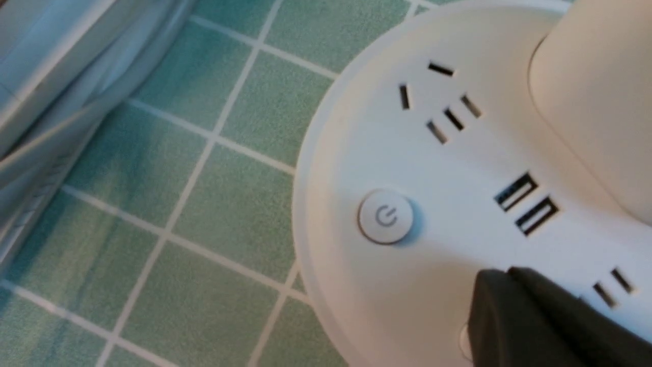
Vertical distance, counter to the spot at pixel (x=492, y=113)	3.1 centimeters
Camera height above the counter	16.3 centimeters
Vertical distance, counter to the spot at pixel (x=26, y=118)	1.9 centimeters
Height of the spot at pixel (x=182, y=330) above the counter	0.0 centimeters
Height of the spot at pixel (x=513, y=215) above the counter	3.1 centimeters
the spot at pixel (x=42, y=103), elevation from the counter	1.9 centimeters
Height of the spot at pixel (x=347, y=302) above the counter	2.9 centimeters
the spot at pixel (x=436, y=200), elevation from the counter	3.2 centimeters
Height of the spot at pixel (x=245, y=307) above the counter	0.0 centimeters
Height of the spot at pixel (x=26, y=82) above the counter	2.4 centimeters
